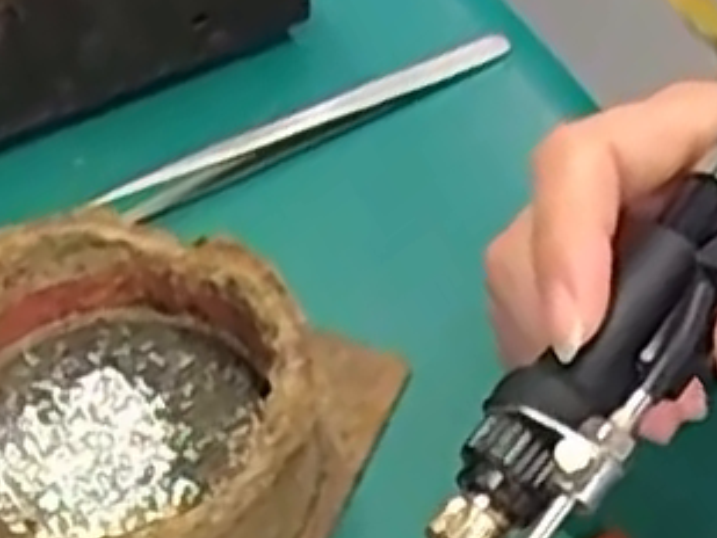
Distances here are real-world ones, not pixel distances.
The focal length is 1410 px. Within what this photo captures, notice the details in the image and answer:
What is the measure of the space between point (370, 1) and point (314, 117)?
51mm

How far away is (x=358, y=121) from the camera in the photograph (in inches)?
14.73

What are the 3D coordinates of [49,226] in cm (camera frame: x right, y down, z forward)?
(-6.5, -0.9, 30.0)

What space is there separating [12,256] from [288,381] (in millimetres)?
67

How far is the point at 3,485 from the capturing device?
300 millimetres

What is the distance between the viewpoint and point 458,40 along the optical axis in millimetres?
393

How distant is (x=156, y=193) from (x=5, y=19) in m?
0.054

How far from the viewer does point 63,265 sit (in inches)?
12.14

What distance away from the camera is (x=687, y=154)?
0.275 meters

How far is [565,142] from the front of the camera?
263mm

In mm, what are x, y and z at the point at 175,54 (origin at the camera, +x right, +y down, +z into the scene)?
(-48, -56, 376)

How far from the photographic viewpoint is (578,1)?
1.837m

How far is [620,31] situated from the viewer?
183.1cm

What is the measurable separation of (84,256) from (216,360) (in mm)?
40

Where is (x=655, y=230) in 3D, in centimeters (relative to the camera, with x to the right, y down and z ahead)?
(5.5, -0.7, 26.5)

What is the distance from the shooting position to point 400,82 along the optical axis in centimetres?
38.0
